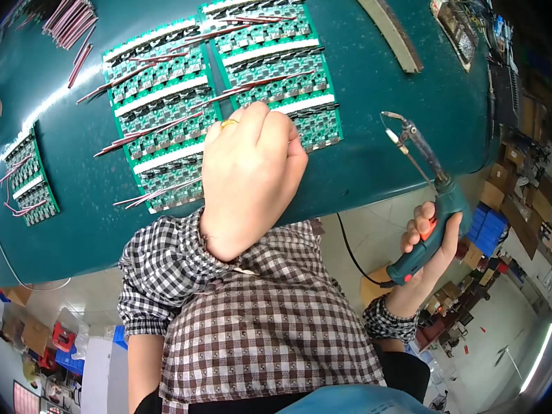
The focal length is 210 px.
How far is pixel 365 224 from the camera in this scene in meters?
1.326

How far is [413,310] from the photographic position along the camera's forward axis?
274 mm

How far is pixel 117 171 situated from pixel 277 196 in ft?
0.566

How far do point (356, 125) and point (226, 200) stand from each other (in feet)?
0.565

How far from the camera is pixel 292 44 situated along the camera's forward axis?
156 millimetres

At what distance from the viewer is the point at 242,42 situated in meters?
0.150

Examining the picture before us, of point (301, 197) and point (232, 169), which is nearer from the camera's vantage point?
point (232, 169)

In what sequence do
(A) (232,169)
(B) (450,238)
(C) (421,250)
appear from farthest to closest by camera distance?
(C) (421,250) > (B) (450,238) > (A) (232,169)

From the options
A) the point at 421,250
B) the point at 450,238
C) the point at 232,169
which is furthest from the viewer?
the point at 421,250

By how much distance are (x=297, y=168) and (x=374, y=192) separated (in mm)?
152

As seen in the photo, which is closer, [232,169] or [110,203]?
[232,169]

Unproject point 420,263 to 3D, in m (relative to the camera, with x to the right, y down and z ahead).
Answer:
(0.185, 0.070, 0.217)

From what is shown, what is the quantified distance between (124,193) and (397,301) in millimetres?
415

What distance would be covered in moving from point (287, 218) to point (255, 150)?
132mm

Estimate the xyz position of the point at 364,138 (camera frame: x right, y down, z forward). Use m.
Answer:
(0.110, -0.084, 0.235)

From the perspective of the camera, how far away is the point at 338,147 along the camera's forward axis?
23.2cm

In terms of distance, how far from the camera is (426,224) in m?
0.204

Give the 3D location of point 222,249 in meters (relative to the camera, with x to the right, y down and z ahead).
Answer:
(-0.048, 0.038, 0.182)

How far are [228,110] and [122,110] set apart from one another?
105 mm

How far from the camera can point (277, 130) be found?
0.504ft

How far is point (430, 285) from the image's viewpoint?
0.232 metres

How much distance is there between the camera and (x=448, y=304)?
8.134 feet

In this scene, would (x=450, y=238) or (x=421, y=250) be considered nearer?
(x=450, y=238)
